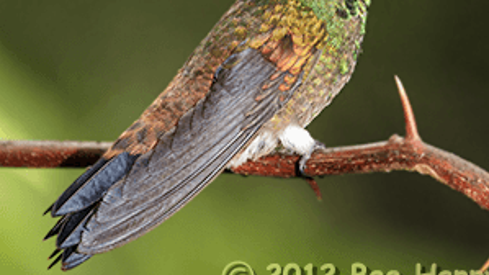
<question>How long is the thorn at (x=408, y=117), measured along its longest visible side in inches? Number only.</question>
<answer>0.4</answer>
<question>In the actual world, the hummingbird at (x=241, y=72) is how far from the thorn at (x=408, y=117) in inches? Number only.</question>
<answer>1.6</answer>
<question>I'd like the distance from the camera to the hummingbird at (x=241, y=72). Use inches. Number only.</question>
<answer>6.8</answer>
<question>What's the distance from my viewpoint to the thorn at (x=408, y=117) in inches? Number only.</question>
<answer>5.7</answer>
